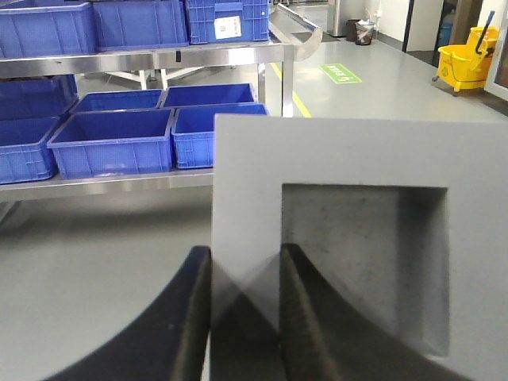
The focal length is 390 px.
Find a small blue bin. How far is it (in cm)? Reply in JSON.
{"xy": [145, 98], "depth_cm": 206.1}
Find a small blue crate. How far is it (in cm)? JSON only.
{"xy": [96, 144], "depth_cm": 151.5}
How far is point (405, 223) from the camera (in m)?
0.133
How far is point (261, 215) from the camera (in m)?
0.113
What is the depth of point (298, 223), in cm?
13.5
